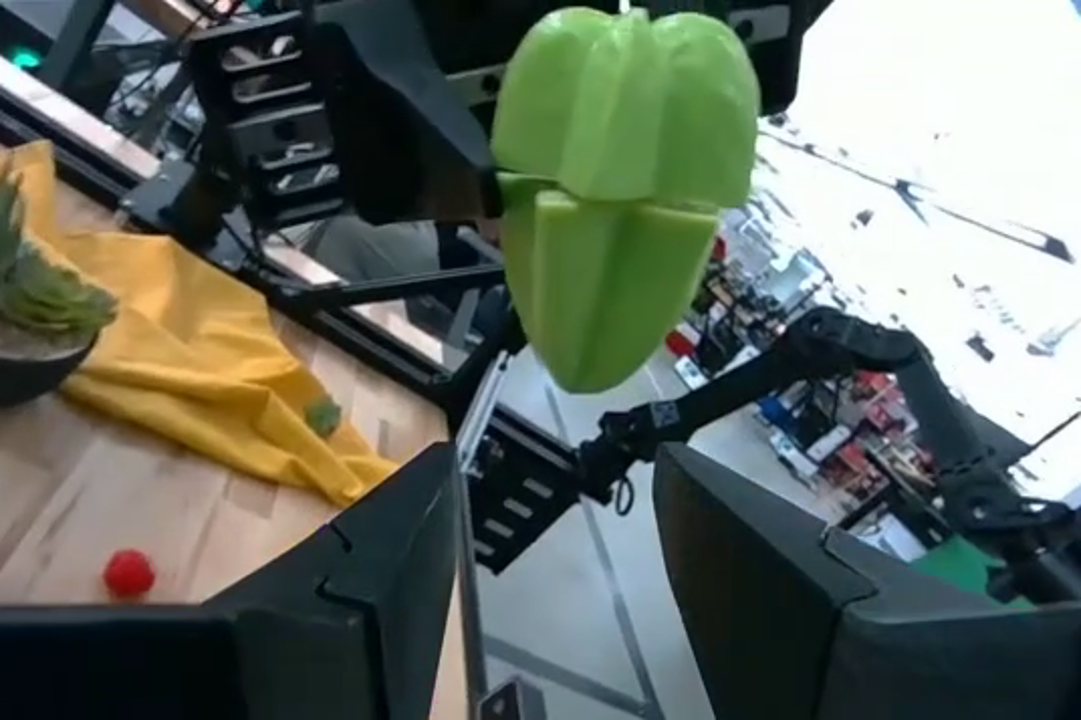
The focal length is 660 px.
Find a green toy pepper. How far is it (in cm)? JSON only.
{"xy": [628, 107], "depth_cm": 10.4}
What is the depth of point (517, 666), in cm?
191.7
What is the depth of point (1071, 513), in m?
0.63
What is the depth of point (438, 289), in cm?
75.2
